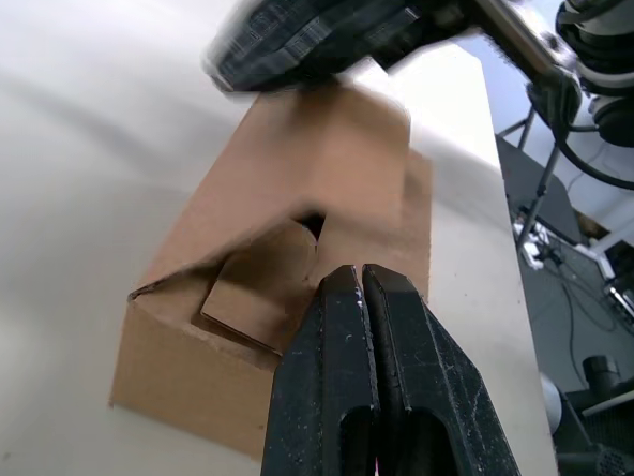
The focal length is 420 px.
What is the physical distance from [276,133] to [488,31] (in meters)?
0.072

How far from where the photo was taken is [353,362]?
0.206 ft

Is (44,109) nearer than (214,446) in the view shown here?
No

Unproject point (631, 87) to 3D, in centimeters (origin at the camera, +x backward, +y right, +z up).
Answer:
(-24.5, 18.5, 8.8)

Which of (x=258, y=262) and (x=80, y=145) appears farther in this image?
(x=80, y=145)

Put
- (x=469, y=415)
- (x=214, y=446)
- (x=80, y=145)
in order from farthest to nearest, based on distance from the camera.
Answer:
(x=80, y=145) → (x=214, y=446) → (x=469, y=415)

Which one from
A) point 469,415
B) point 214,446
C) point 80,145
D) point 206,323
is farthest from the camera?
point 80,145

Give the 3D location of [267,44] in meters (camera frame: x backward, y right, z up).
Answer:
(-0.105, -0.012, 0.048)

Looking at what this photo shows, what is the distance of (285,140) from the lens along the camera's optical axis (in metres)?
0.116

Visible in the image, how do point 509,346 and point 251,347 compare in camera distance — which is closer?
point 251,347

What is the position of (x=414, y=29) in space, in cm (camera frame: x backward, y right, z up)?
(-13.2, 3.1, 6.5)

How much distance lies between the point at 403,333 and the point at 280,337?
0.114ft

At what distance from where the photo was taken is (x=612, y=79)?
24.5 cm

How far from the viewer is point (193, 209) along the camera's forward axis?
0.326 feet

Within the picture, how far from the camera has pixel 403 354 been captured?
0.206ft

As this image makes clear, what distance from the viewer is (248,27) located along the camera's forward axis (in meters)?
0.104

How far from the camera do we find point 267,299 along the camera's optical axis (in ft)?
0.305

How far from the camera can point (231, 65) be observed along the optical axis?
4.23 inches

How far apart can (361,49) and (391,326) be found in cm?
8.2

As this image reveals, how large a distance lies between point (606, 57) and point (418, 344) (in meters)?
0.253

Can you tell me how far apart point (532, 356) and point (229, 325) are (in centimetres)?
20.6

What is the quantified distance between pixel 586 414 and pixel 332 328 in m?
0.431

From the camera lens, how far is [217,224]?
9.5cm
